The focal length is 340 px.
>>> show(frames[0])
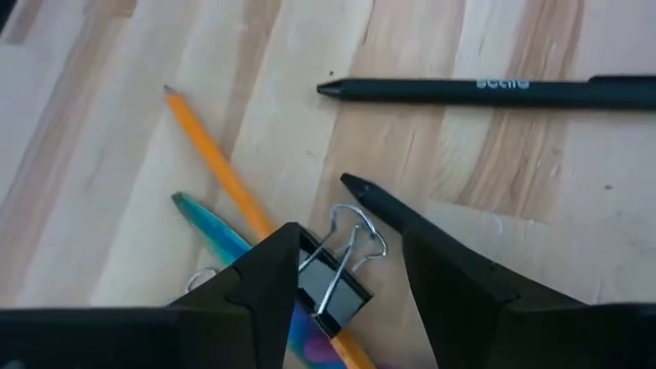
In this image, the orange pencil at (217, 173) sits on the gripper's left.
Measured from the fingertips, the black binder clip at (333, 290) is 2.6 cm away.
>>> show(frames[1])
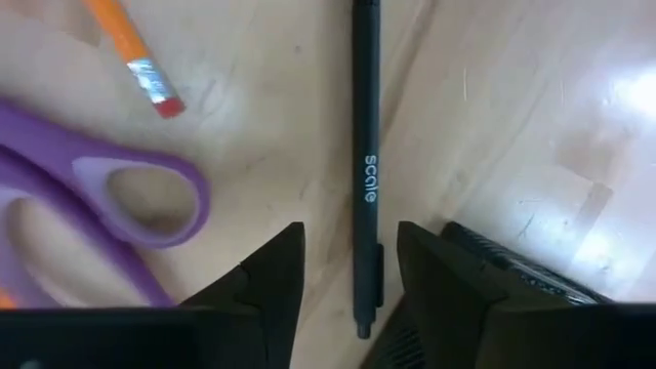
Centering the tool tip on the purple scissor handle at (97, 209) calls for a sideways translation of 9.0 cm left.
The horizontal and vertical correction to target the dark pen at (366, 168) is 0.5 cm right and 1.7 cm up.
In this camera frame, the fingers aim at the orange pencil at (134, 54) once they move up.
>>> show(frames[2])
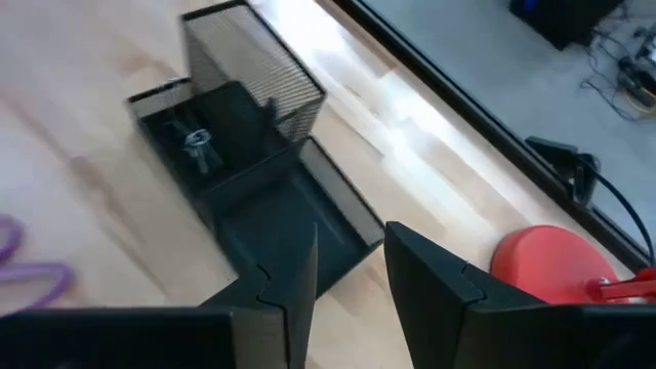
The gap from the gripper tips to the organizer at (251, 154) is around 20.8 cm.
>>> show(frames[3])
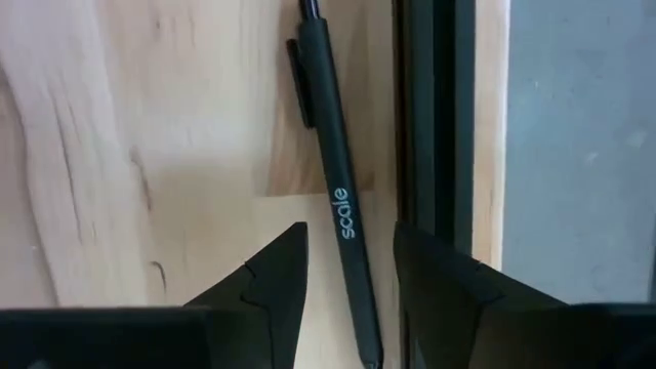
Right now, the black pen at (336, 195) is 1.7 cm from the gripper tips.
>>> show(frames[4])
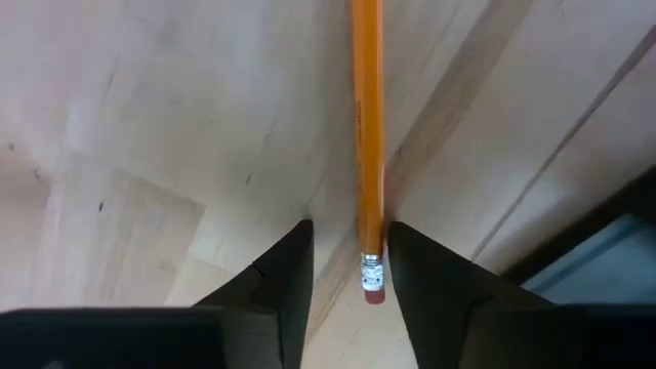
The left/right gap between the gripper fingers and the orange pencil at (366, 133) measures 0.1 cm right.
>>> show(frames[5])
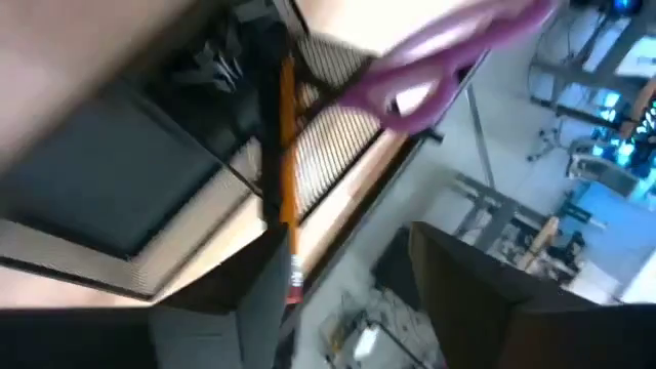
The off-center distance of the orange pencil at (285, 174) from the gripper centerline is 3.4 cm left.
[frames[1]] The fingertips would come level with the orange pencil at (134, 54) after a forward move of 2.1 cm.
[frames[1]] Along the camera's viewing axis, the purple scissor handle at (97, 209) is 11.6 cm out.
